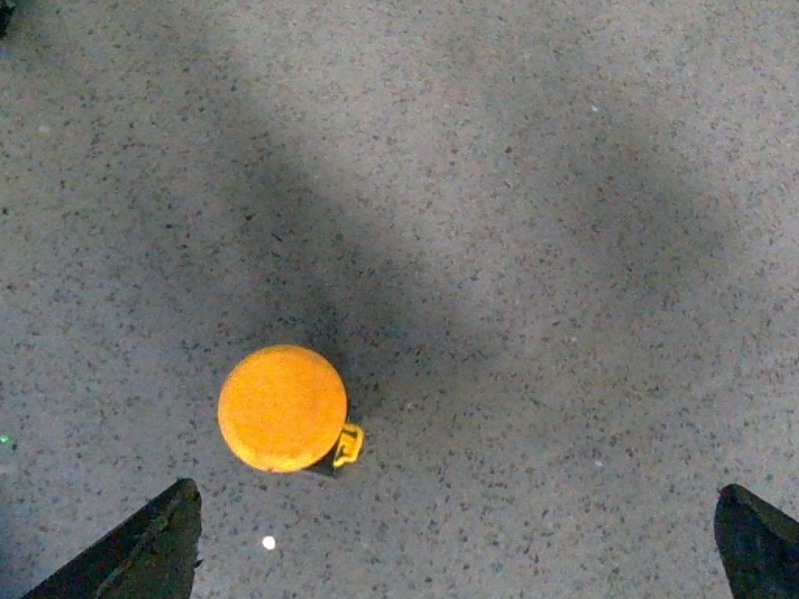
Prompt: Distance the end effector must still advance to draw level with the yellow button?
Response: ~7.7 cm

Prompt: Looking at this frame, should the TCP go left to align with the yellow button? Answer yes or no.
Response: yes

